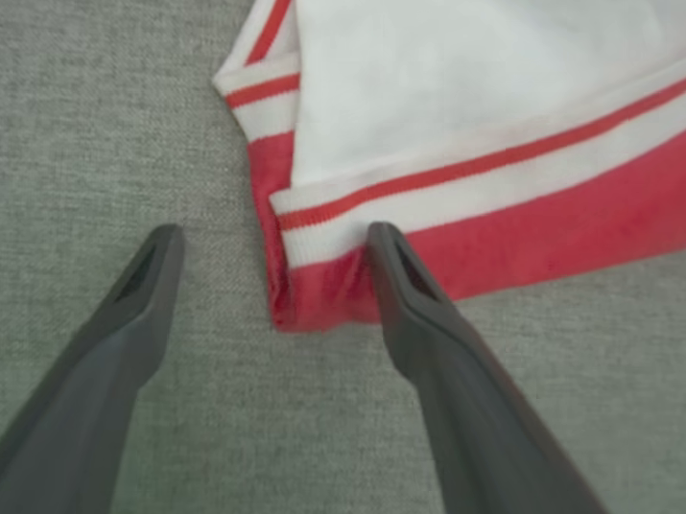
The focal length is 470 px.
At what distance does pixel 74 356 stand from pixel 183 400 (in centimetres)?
3.8

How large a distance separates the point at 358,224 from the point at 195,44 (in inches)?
2.18

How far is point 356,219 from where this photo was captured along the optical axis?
0.106 meters

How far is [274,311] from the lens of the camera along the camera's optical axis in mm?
104

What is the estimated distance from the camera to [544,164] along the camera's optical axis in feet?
0.393

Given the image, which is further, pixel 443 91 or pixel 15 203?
pixel 443 91

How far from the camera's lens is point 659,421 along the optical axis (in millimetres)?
136

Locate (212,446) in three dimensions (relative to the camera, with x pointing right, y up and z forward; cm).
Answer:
(-2.8, -4.1, 10.3)

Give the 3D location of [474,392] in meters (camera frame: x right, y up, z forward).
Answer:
(0.018, -0.019, 0.072)

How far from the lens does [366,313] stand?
0.110 meters

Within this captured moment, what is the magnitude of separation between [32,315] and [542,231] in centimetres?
11.7

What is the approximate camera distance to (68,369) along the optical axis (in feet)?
0.209

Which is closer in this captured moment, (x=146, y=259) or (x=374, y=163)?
(x=146, y=259)

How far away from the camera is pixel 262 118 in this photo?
101 millimetres

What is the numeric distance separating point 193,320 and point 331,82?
62 mm

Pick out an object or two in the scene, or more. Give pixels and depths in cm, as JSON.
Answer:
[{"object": "folded white sleeve", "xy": [508, 21], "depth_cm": 11.6}]

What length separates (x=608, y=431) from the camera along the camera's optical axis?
0.132 m

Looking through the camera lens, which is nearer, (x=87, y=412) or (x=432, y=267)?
(x=87, y=412)
